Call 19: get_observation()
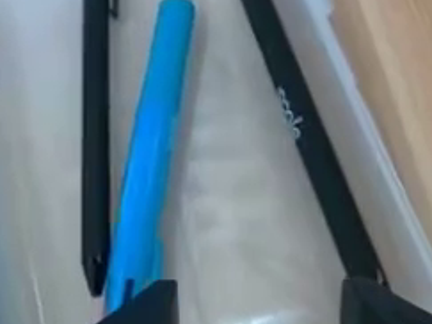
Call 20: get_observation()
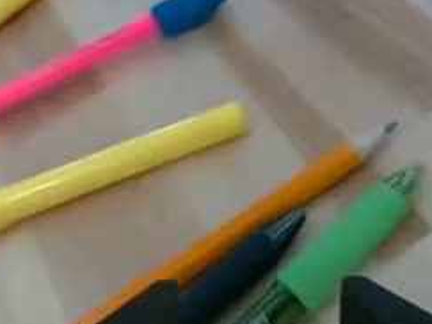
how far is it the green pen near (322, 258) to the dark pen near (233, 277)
2.2 centimeters
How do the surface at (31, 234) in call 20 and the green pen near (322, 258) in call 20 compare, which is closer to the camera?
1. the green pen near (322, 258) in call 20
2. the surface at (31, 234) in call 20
1
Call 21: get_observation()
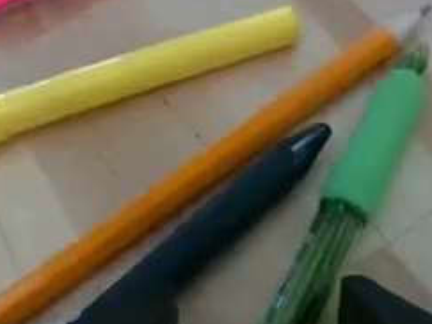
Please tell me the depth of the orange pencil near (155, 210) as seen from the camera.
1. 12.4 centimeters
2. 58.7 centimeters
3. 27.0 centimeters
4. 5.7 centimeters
1
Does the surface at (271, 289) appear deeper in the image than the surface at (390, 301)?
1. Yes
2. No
1
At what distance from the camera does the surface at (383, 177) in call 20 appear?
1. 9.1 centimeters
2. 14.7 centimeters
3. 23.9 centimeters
2
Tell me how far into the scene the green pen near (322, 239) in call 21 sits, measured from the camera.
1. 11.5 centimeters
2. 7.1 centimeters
1
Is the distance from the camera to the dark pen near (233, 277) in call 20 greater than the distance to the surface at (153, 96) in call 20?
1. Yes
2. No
2
